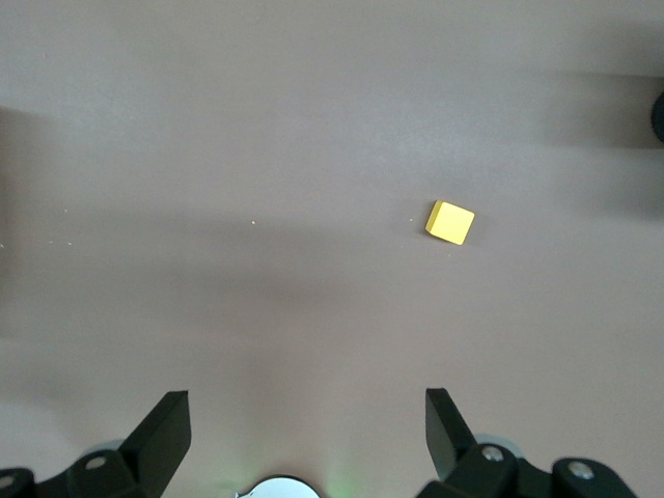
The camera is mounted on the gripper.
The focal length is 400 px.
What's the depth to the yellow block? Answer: roughly 57.6 cm
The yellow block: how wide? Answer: roughly 5.7 cm
